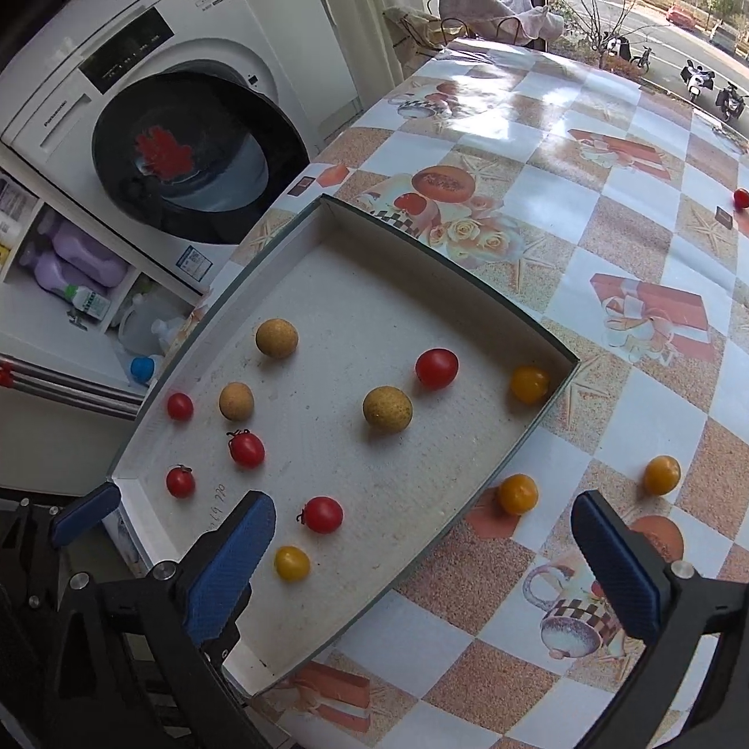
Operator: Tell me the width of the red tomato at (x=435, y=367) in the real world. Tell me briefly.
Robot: Somewhere near 0.9 inches.
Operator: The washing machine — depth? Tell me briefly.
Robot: Looks like 16.8 inches.
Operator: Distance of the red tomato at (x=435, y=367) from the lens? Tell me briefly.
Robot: About 7.5 inches from the camera.
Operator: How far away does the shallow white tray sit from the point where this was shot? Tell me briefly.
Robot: Depth: 9.0 inches.
